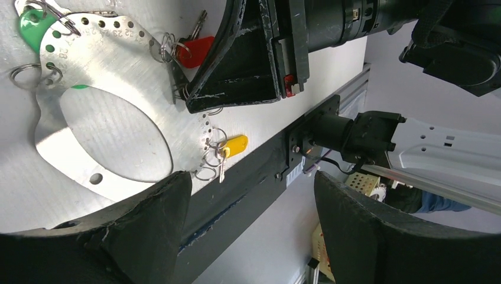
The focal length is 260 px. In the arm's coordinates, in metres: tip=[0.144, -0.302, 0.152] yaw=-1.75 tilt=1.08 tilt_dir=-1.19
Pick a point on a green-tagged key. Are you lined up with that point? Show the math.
Green-tagged key: at (33, 25)
Where the gripper would land if lowered straight down: (131, 138)
Error right in the image ≈ -0.044 m
Error up in the image ≈ 0.081 m
Image right, in the arm's axes = (cos(yaw), sin(yaw)) = (cos(-1.75), sin(-1.75)) = (-0.178, -0.984)
Image up, in the arm's axes = (-sin(yaw), cos(yaw)) = (0.984, -0.178)
Move = error right × image right + error up × image up = -0.044 × (-0.178, -0.984) + 0.081 × (0.984, -0.178) = (0.088, 0.029) m
New position = tip + move = (0.144, -0.302) + (0.088, 0.029) = (0.232, -0.273) m
Distance to move = √(0.088² + 0.029²) = 0.093 m
Lined up (within 0.02 m)? 0.093 ≥ 0.02, so no
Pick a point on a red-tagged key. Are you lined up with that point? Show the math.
Red-tagged key: at (192, 57)
Where the gripper would land if lowered straight down: (131, 138)
Error right in the image ≈ 0.064 m
Error up in the image ≈ 0.058 m
Image right, in the arm's axes = (cos(yaw), sin(yaw)) = (cos(-1.75), sin(-1.75)) = (-0.178, -0.984)
Image up, in the arm's axes = (-sin(yaw), cos(yaw)) = (0.984, -0.178)
Move = error right × image right + error up × image up = 0.064 × (-0.178, -0.984) + 0.058 × (0.984, -0.178) = (0.046, -0.073) m
New position = tip + move = (0.144, -0.302) + (0.046, -0.073) = (0.190, -0.375) m
Distance to move = √(0.046² + (-0.073)²) = 0.086 m
Lined up (within 0.02 m)? 0.086 ≥ 0.02, so no
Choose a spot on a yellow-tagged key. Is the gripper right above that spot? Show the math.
Yellow-tagged key: at (235, 146)
Where the gripper would land if lowered straight down: (131, 138)
Error right in the image ≈ 0.118 m
Error up in the image ≈ -0.046 m
Image right, in the arm's axes = (cos(yaw), sin(yaw)) = (cos(-1.75), sin(-1.75)) = (-0.178, -0.984)
Image up, in the arm's axes = (-sin(yaw), cos(yaw)) = (0.984, -0.178)
Move = error right × image right + error up × image up = 0.118 × (-0.178, -0.984) + (-0.046) × (0.984, -0.178) = (-0.066, -0.108) m
New position = tip + move = (0.144, -0.302) + (-0.066, -0.108) = (0.078, -0.410) m
Distance to move = √((-0.066)² + (-0.108)²) = 0.127 m
Lined up (within 0.02 m)? 0.127 ≥ 0.02, so no
